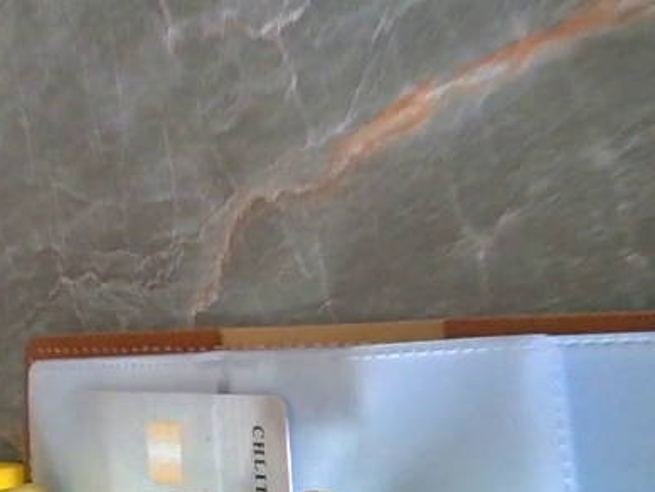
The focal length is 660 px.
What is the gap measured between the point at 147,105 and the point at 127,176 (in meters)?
0.016

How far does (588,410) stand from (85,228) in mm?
110

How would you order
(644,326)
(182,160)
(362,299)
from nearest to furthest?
(644,326), (362,299), (182,160)

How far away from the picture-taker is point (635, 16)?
9.7 centimetres

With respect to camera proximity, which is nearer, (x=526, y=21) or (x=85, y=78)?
(x=526, y=21)

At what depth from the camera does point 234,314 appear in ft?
0.414

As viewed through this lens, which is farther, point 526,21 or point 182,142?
point 182,142

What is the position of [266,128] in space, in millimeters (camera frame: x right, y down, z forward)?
(-12, -22, 125)

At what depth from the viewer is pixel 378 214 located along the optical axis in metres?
0.113

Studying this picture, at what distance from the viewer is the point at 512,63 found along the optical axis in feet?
0.342

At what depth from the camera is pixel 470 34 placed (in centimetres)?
10.8

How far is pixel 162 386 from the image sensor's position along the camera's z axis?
123 millimetres

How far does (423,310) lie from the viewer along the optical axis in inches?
4.27

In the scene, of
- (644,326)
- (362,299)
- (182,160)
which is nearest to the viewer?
(644,326)

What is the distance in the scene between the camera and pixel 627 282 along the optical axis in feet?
0.311

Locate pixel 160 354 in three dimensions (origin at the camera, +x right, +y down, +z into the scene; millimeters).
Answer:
(-33, 21, 126)

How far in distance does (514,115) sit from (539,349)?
0.116 feet

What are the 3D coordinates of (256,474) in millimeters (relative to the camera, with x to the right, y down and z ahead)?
(-12, 39, 110)

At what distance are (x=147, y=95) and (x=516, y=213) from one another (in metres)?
0.082

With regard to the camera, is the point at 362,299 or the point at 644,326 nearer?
the point at 644,326

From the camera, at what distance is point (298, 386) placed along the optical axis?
4.34 inches

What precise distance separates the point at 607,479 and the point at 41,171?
13.6 cm

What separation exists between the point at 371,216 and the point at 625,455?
5.2cm
